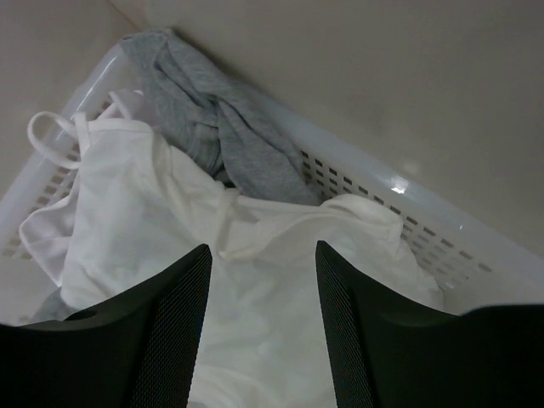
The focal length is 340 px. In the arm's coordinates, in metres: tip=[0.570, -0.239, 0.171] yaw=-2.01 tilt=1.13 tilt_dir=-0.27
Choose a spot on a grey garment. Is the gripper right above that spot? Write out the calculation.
Grey garment: pixel (208, 119)
Where the gripper would land: (305, 261)
Error right in the picture ≈ -0.046 m
Error up in the picture ≈ 0.086 m
Picture right, in the arm's axes = (cos(yaw), sin(yaw)) = (cos(-2.01), sin(-2.01)) = (-0.425, -0.905)
Picture up, in the arm's axes = (-sin(yaw), cos(yaw)) = (0.905, -0.425)
Move = error right × picture right + error up × picture up = -0.046 × (-0.425, -0.905) + 0.086 × (0.905, -0.425) = (0.097, 0.005) m
Goal = tip + move = (0.570, -0.239) + (0.097, 0.005) = (0.667, -0.234) m
Distance to move = √(0.097² + 0.005²) = 0.097 m
Lined up (within 0.02 m)? 0.097 ≥ 0.02, so no
